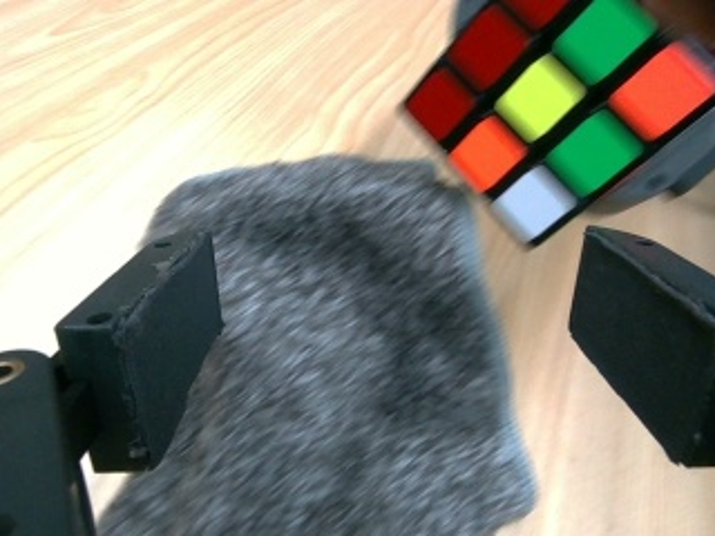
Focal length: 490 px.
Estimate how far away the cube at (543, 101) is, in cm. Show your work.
Actual size: about 1.5 cm
Edges: (518, 77), (560, 118)
Apparent size = sqrt((560 - 518)^2 + (118 - 77)^2) = 59 px
Depth = focal length * actual size / apparent size = 490 * 1.5 / 59 = 12.5 cm
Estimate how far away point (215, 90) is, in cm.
28.2
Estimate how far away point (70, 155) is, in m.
0.231
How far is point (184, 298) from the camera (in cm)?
9.1
